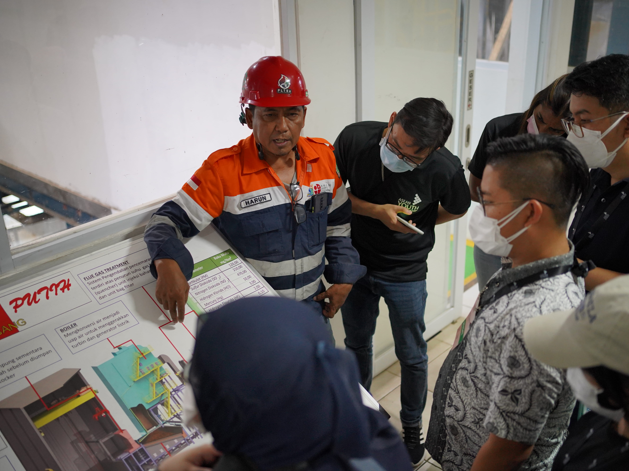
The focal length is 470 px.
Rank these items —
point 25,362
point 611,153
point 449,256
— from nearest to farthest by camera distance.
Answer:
point 25,362 < point 611,153 < point 449,256

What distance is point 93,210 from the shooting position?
5.73 ft

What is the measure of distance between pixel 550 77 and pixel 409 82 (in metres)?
1.83

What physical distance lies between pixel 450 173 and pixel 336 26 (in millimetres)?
852

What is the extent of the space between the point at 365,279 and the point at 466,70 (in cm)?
152

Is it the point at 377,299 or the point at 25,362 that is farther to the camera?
the point at 377,299

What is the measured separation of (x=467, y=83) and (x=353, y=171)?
1275 mm

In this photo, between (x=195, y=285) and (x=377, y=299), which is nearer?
(x=195, y=285)

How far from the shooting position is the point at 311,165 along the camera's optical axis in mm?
1816

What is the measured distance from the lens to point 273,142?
5.49 feet

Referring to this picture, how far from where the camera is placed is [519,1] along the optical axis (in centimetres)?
352

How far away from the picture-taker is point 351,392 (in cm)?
69

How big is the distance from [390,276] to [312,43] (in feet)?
3.63

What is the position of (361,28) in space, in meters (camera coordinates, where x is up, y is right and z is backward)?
(0.98, 0.22, -2.19)

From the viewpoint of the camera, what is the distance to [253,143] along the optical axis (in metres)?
1.71

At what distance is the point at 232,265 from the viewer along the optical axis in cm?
169

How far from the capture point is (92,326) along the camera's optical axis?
137cm

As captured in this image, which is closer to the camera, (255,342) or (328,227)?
(255,342)

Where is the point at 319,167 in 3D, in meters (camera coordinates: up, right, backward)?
(0.27, 0.02, -1.83)

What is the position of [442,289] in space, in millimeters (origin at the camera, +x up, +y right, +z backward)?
(-378, 897, -3250)

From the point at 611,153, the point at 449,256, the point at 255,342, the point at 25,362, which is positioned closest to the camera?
the point at 255,342

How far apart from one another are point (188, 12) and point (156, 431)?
1612 mm

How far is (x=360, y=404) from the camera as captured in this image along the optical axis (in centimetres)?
71
